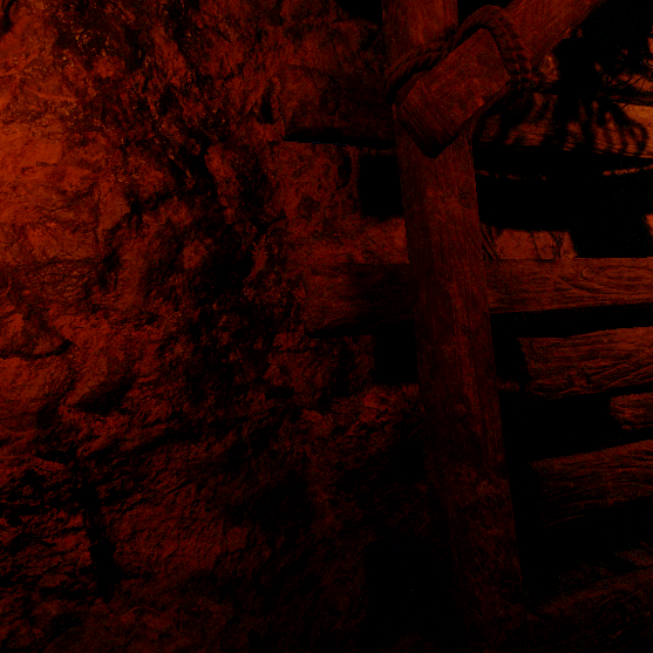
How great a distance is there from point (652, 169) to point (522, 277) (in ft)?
5.09

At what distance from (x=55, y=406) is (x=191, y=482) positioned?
575mm

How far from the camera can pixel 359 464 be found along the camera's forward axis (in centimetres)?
169

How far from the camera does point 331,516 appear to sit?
166cm

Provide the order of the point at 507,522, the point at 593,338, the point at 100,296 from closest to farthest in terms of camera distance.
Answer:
the point at 507,522, the point at 100,296, the point at 593,338

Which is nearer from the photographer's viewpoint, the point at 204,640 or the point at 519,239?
the point at 204,640

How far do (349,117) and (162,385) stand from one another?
4.05 ft

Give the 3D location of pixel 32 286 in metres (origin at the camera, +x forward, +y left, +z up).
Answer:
(1.38, 1.08, 0.15)

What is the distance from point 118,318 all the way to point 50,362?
27 cm

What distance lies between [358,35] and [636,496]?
2.44 m

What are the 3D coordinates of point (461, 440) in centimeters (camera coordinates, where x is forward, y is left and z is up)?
(118, -42, -36)

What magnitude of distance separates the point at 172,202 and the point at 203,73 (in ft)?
2.02

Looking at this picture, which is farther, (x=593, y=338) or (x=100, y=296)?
(x=593, y=338)

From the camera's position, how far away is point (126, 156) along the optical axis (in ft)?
4.96

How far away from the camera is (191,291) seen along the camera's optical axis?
1.55 meters

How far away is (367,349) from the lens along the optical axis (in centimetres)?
170

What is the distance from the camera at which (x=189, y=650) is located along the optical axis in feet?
4.88

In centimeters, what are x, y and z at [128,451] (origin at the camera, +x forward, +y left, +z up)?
(144, 76, -48)

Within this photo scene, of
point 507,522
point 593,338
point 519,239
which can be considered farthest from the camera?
point 519,239

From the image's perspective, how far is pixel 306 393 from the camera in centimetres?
166

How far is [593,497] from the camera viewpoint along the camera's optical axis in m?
1.52

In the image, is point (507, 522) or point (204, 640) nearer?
point (507, 522)

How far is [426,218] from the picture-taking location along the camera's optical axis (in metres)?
1.23
